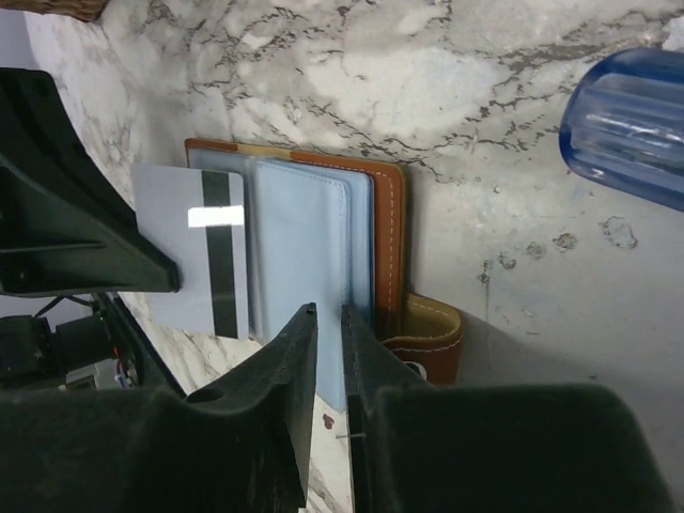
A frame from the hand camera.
| end effector tip to the blue translucent handle distance | 103 mm |
